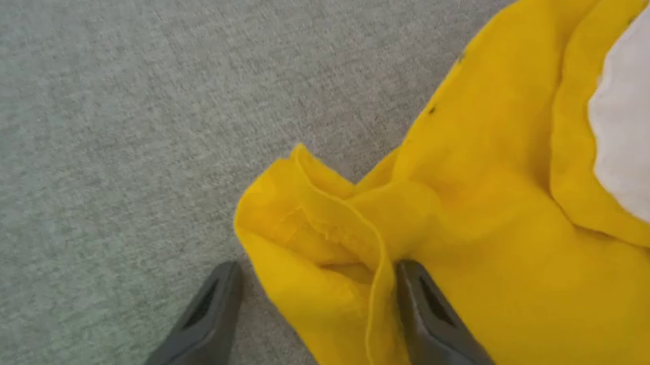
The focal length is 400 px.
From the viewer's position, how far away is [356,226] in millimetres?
96

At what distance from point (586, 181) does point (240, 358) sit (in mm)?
108

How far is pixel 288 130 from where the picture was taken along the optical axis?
0.411 ft

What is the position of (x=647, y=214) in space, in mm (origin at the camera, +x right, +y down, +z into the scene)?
(94, 9, 111)

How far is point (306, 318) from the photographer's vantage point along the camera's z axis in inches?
3.55

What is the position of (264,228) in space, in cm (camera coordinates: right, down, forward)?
(-1.5, 1.2, 10.1)

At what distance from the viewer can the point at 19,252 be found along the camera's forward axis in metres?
0.099

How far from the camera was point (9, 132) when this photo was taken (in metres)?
0.119

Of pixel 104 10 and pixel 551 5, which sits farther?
pixel 104 10

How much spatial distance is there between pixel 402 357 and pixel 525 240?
50 millimetres

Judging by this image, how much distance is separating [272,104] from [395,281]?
0.069 m

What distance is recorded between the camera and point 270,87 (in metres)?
0.135

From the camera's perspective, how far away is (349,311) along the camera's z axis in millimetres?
90

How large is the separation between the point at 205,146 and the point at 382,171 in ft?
0.173

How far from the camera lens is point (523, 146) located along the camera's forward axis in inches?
4.68

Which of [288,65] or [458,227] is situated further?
[288,65]

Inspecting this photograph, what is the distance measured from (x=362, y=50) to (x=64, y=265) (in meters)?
0.115

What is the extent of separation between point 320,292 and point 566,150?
0.280 ft

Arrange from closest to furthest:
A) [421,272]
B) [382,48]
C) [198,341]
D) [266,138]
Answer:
[198,341], [421,272], [266,138], [382,48]

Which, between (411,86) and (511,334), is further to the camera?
(411,86)

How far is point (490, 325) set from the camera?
9.8 centimetres

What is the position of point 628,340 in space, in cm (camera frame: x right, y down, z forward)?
(8.0, 4.1, 9.8)

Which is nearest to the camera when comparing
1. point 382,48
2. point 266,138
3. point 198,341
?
point 198,341
